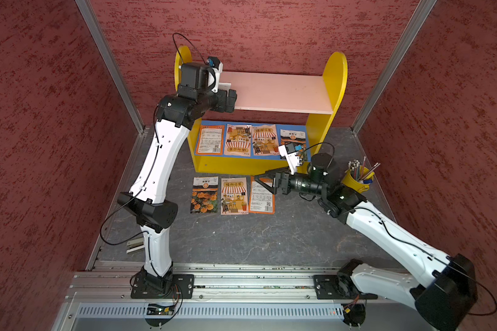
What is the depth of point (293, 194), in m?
0.98
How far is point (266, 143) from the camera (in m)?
0.98
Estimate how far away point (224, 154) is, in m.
0.93
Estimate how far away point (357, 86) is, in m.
1.07
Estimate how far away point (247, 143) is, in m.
0.97
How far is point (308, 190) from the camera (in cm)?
62.9
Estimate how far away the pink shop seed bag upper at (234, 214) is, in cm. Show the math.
Opposite edges: (220, 214), (248, 214)
Actual span: about 11.5 cm
Apparent span = 248 - 220 = 28 px
Focal length: about 220 px
Depth = focal length * actual span / apparent span = 220 * 11.5 / 28 = 90.4 cm
